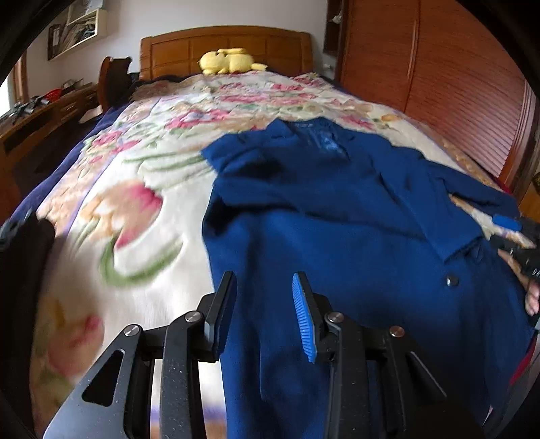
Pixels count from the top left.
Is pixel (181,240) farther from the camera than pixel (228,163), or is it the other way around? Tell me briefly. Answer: Pixel (228,163), by depth.
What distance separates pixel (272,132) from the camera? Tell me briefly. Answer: Around 16.0 in.
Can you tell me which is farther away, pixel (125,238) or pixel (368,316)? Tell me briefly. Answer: I'd go with pixel (125,238).
